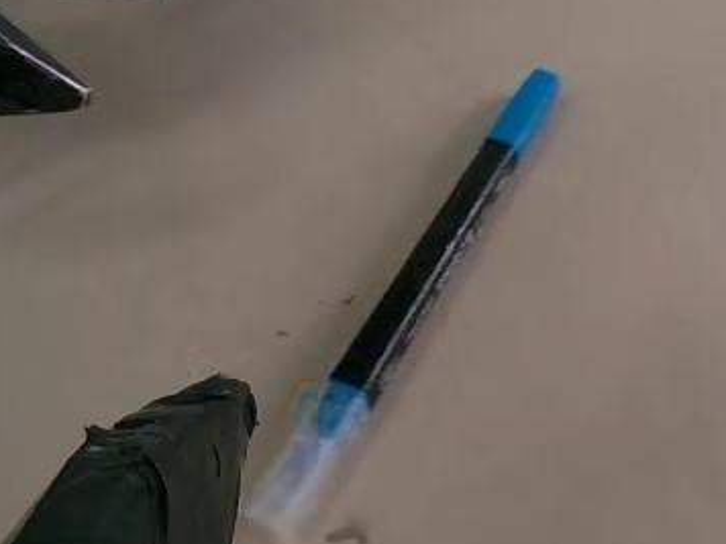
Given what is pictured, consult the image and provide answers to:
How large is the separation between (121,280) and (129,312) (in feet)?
0.037

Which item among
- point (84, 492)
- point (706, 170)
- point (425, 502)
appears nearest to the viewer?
point (84, 492)

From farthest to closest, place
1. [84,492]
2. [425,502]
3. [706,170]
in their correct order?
[706,170], [425,502], [84,492]

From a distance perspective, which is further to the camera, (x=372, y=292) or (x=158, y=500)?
(x=372, y=292)

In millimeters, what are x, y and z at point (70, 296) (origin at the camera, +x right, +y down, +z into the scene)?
(-71, 6, 205)

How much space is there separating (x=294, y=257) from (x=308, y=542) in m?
0.076

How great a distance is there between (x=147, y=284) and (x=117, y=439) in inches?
5.14

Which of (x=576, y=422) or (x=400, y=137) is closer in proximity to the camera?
(x=576, y=422)

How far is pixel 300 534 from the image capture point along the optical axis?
15.8 cm

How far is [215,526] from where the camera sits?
0.286 ft

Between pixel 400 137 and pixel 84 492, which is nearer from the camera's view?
pixel 84 492

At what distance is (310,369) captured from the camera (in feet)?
0.602

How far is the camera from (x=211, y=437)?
90mm

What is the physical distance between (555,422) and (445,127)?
9.9cm

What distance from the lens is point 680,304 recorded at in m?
0.183

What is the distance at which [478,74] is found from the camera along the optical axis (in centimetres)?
24.5

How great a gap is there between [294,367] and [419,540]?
51mm

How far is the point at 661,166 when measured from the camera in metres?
0.213

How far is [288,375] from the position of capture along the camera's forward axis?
7.22 inches

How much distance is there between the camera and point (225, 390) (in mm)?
101

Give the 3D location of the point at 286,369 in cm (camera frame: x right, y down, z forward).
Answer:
(-1.7, 2.2, 18.4)

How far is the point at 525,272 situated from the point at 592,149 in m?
0.047

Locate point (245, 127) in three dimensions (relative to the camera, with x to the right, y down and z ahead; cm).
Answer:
(-3.3, -4.1, 24.0)
